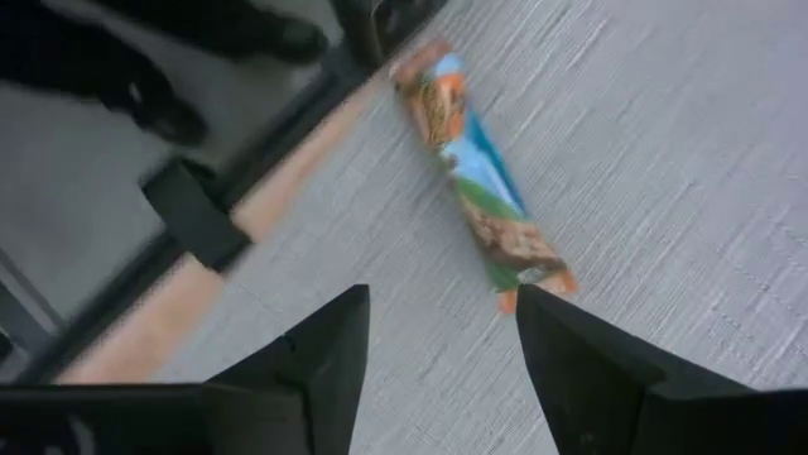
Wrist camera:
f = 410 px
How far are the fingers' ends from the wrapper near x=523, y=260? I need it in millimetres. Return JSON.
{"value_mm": 103}
